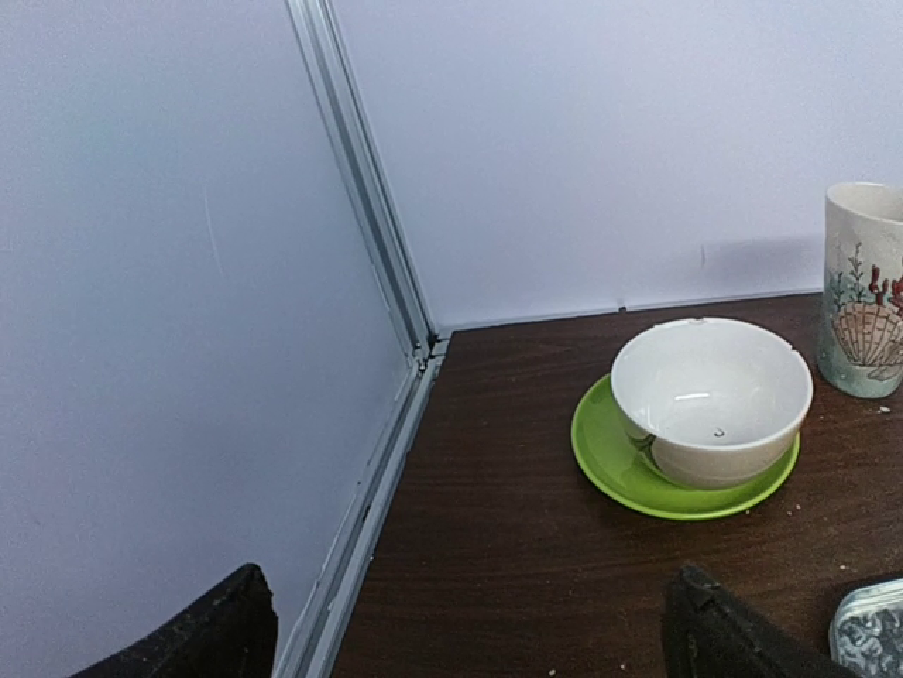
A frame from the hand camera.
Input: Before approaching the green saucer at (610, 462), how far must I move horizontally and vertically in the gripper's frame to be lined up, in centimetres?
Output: Shift 8.8 centimetres right and 8.9 centimetres down.
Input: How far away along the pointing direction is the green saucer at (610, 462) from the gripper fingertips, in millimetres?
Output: 163 millimetres ahead.
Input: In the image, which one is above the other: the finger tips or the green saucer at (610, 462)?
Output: The green saucer at (610, 462) appears above the finger tips in the image.
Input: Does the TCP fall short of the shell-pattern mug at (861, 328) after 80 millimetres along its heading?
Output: yes
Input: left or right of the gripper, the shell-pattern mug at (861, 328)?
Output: Right.
